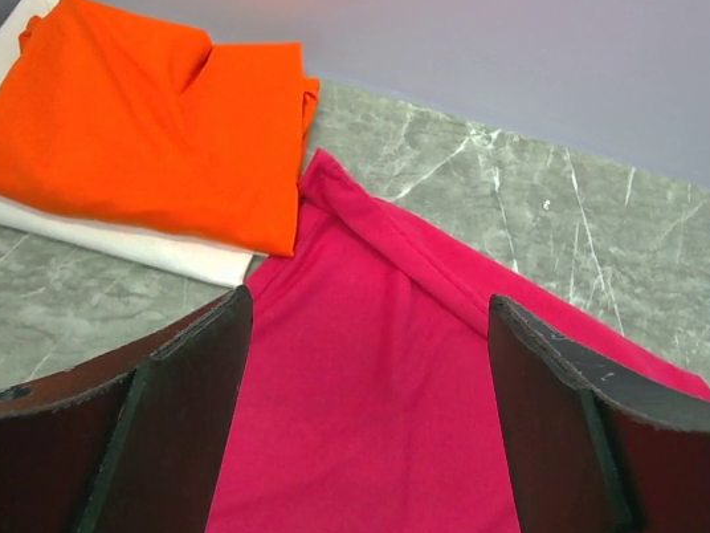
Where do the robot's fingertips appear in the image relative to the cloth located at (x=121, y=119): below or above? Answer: Below.
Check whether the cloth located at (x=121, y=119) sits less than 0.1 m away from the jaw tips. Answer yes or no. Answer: No.
